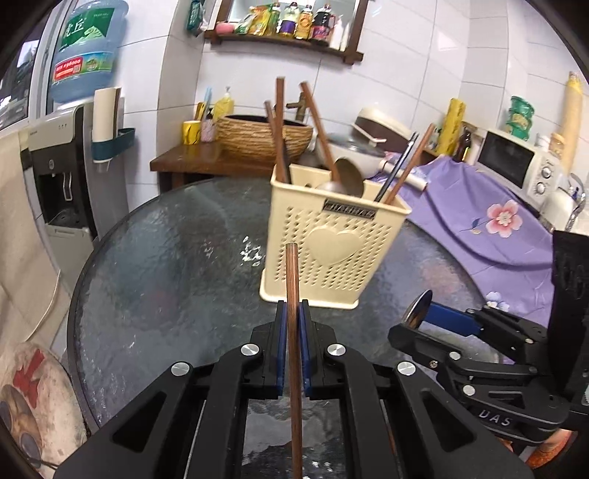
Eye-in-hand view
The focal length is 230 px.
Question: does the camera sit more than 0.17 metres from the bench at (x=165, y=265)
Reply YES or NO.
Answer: YES

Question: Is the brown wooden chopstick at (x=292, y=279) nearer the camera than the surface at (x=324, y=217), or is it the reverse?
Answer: brown wooden chopstick at (x=292, y=279)

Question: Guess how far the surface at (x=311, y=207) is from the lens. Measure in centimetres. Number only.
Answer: 20.3

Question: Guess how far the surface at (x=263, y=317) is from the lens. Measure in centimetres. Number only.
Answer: 26.5

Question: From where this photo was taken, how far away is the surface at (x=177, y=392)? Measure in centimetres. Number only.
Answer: 5.4

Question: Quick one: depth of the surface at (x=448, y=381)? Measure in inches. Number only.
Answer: 3.2

